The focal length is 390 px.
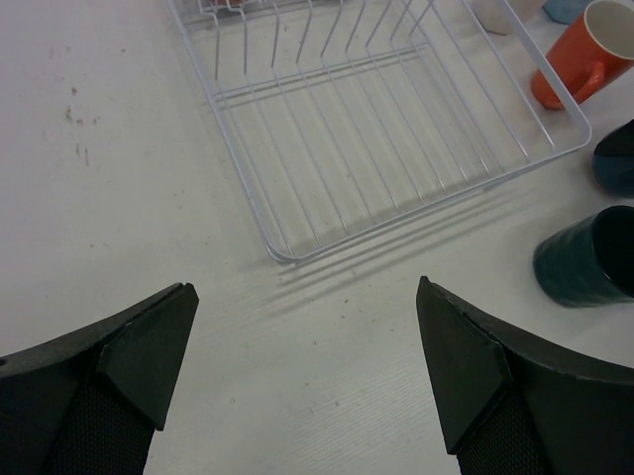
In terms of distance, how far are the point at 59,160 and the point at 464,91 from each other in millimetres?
457

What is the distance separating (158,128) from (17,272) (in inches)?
7.31

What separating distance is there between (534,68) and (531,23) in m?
0.081

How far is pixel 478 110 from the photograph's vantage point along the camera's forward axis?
0.473 metres

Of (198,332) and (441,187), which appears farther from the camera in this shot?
(441,187)

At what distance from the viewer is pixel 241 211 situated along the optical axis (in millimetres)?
384

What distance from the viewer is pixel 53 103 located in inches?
15.24

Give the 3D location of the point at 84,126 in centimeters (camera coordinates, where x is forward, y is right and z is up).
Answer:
(38.5, -24.0, 11.5)

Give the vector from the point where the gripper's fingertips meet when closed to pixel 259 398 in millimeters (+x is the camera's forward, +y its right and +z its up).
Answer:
(188, -48, -114)

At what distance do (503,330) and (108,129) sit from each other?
416mm

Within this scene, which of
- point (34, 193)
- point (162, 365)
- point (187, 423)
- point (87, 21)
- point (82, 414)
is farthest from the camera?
point (87, 21)

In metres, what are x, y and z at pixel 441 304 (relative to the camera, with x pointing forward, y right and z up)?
(0.117, 0.036, -0.019)

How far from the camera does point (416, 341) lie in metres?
0.374

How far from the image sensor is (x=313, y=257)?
0.376 metres

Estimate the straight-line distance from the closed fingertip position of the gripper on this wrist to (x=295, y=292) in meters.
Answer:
0.223

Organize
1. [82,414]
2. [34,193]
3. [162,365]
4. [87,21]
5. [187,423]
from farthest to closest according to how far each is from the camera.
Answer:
[87,21]
[34,193]
[187,423]
[162,365]
[82,414]

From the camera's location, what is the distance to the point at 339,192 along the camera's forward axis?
40.8cm

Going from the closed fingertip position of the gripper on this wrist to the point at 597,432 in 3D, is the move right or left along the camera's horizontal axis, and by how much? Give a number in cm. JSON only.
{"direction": "right", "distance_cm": 4.8}

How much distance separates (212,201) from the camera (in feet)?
1.255

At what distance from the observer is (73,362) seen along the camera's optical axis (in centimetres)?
7.7

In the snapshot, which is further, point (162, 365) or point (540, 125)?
point (540, 125)

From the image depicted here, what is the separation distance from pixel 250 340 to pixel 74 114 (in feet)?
0.949

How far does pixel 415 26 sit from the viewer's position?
48.9 cm

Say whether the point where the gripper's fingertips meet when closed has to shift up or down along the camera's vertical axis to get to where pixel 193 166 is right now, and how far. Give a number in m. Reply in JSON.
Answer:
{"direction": "up", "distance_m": 0.099}

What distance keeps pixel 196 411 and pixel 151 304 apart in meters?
0.251

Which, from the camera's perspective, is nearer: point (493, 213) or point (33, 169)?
point (33, 169)

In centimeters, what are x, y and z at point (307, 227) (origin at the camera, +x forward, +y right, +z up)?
(39.0, -1.6, 1.4)
